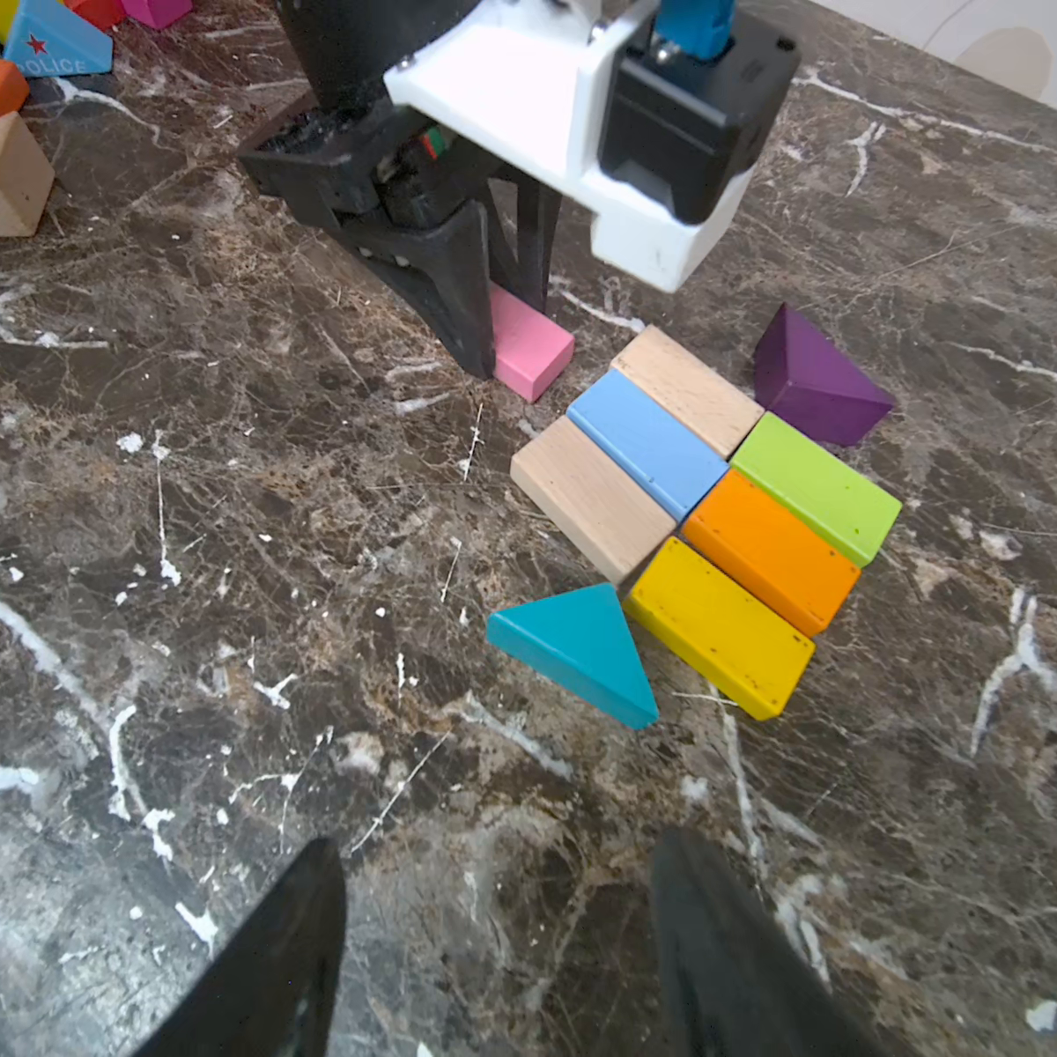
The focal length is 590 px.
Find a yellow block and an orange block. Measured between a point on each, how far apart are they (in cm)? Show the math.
Yellow block: pixel (720, 629), depth ≈ 20.3 cm
Orange block: pixel (744, 530), depth ≈ 21.8 cm
Offset across the image ≈ 3.4 cm
Depth offset = 21.8 − 20.3 = 1.5 cm
Straight-line distance = √(offset across the image² + depth offset²) = √(3.4² + 1.5²) = 3.7 cm
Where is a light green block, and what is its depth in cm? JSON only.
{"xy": [832, 497], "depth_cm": 22.5}
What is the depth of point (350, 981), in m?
0.17
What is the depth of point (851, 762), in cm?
20.1
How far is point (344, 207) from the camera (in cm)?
16.4
